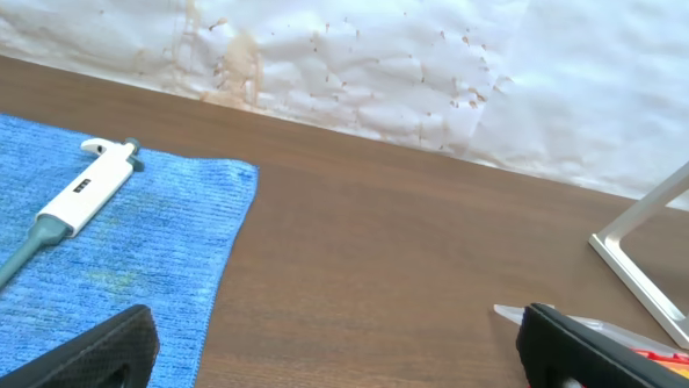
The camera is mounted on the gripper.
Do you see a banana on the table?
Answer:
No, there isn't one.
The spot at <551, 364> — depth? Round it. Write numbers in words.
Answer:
Eight centimetres.
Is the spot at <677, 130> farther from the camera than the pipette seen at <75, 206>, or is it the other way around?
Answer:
The spot at <677, 130>.
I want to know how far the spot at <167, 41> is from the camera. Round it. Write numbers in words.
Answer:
Fifty-three centimetres.
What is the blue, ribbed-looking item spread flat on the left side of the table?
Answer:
A cloth or towel
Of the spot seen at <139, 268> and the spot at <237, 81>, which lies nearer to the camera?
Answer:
The spot seen at <139, 268>.
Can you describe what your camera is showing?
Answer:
I see a brown wooden table with a white and grey-green pipette on a blue cloth at the left, a pale metal stand and part of a clear, red and yellow item at the right, a stained white sheet behind, and two dark gripper fingers at the bottom.
